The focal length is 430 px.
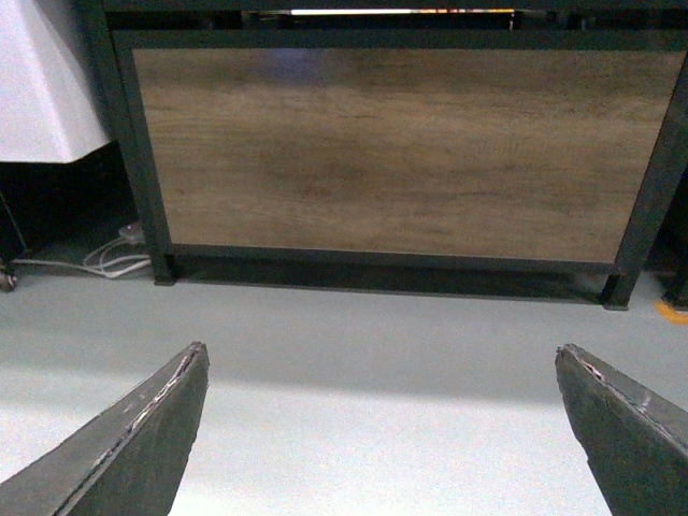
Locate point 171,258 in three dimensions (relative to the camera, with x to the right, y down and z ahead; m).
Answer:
(-0.420, -0.011, 1.035)

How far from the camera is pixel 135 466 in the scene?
72mm

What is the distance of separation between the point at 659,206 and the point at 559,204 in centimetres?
19.4

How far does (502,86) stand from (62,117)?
31.54 inches

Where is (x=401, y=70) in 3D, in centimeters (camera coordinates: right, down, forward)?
(9.9, -33.5, 74.0)

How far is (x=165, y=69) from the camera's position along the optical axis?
2.541ft

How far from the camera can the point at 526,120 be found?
765 mm

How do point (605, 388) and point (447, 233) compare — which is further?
point (447, 233)

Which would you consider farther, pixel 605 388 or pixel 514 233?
pixel 514 233

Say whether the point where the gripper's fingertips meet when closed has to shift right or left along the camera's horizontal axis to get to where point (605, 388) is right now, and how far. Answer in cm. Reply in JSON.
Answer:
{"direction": "right", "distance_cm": 4.3}

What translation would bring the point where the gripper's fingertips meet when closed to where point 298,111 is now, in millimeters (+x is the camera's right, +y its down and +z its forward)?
(-93, -303, 689)

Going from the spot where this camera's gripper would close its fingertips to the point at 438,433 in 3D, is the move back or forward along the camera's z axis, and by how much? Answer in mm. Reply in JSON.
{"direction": "forward", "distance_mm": 585}

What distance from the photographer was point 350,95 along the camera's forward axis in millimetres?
767

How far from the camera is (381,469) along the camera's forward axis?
2.082ft

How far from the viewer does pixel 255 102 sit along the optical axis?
2.593 ft

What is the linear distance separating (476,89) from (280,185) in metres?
0.411

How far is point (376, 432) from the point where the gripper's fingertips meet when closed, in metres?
0.642

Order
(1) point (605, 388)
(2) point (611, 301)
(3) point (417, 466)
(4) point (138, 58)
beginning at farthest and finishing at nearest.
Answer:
(2) point (611, 301) > (4) point (138, 58) > (3) point (417, 466) > (1) point (605, 388)

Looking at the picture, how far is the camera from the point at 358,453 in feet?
2.159

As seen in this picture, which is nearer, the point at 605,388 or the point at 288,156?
the point at 605,388

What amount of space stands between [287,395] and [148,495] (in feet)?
2.333

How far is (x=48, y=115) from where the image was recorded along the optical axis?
0.774 metres

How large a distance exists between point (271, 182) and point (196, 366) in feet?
2.652

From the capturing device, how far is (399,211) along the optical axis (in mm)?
879

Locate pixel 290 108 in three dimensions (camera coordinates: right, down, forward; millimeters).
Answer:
(-99, -287, 788)

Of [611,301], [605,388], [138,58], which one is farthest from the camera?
[611,301]

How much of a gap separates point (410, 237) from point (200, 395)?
83.3 centimetres
